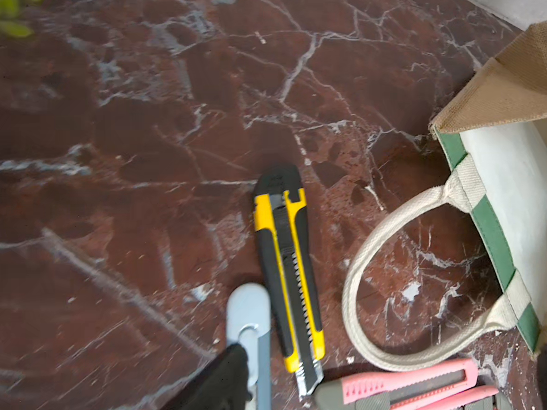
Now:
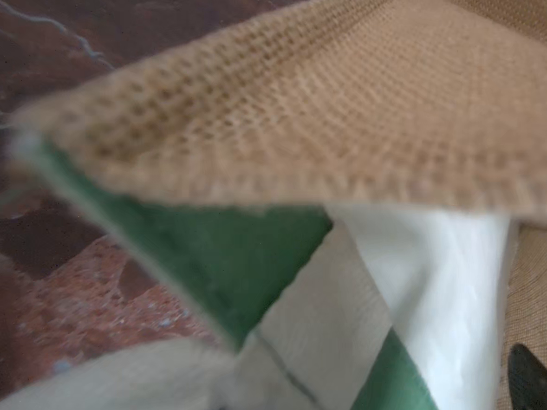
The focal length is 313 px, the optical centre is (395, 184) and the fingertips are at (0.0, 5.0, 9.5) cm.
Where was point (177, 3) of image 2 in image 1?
[368, 76]
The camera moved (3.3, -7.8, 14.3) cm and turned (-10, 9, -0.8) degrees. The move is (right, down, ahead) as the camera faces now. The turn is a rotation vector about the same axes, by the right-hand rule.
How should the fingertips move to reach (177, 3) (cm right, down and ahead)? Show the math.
Match in image 1: (368, 76)
Lens distortion: small
Without the rotation = (368, 76) rotated by (10, -9, 0.8) degrees = (315, 5)
Shift in x = 315 - 177 = 138 px
Pixels from centre = 315 - 395 = -80 px
Depth = (focal length * move right - pixels from centre * move ahead) / shift = (313 * 3.3 - (-80) * 14.3) / 138 = (1032.9 - (-1144)) / 138 = 2176.9 / 138 = 15.8 cm
Right of the camera ~ -11.1 cm
Down from the camera ~ -8.6 cm
Offset = (right, down, depth) - fingertips = (-11.1, -8.6, 15.8) - (0.0, 5.0, 9.5) = (-11.1, -13.6, 6.3) cm
Is that point where the fingertips would close? no
